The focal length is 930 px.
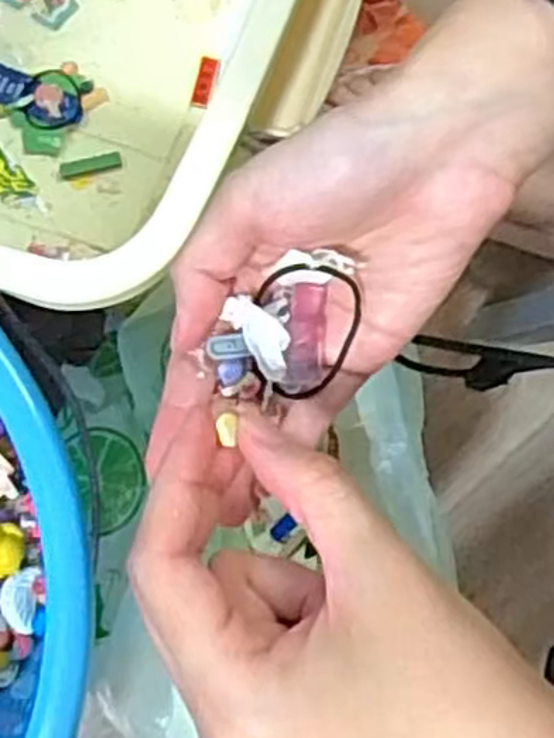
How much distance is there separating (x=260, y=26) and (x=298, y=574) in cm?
25.7

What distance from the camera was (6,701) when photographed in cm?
60.3

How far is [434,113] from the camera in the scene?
273 mm

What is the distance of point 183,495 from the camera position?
0.250 meters

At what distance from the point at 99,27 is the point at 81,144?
0.102 meters

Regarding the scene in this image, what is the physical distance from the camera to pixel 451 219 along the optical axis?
11.31 inches

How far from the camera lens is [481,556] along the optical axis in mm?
699

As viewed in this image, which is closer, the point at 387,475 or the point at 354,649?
the point at 354,649

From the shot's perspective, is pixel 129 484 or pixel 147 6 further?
pixel 147 6

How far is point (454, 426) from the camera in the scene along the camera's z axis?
0.705 metres

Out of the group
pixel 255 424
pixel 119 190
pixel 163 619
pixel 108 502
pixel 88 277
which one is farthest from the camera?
pixel 119 190

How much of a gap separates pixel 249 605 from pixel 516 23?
0.184 m

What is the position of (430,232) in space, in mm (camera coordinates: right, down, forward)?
(47, -43, 291)

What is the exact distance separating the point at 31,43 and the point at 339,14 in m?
0.342

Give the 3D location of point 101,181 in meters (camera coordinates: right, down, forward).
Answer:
(-0.137, -0.146, 0.700)

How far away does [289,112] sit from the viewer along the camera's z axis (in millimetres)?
471

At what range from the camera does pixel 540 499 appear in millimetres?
713

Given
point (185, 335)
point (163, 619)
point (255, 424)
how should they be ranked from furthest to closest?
point (185, 335) > point (255, 424) > point (163, 619)

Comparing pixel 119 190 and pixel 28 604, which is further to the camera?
pixel 119 190

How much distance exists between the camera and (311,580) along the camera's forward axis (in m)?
0.269

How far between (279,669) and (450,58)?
0.177m

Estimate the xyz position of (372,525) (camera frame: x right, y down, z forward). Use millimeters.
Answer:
(24, 40, 250)

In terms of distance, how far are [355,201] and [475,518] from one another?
46.6cm
